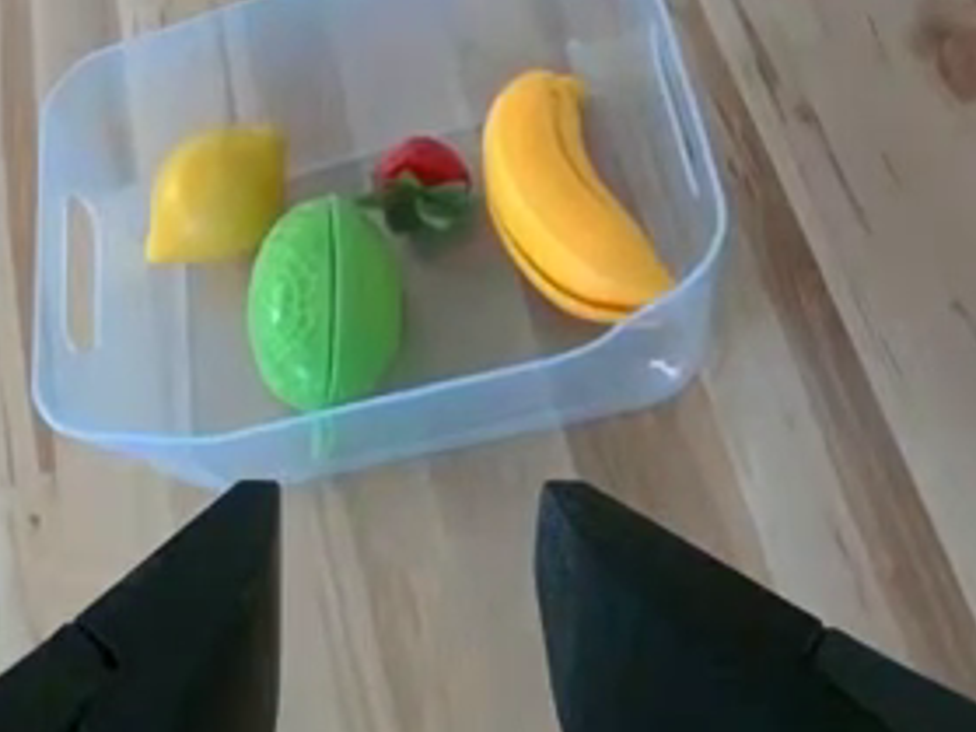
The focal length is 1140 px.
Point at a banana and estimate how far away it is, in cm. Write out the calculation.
Location: (564, 201)
Edges: (499, 230), (603, 182)
Size in the image = sqrt((603 - 499)**2 + (230 - 182)**2) = 115 px
Physical size ~ 3.5 cm
Depth = focal length * physical size / size in the image = 1140 * 3.5 / 115 = 34.7 cm
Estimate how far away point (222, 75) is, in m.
0.415
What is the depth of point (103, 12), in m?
0.483
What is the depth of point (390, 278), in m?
0.353
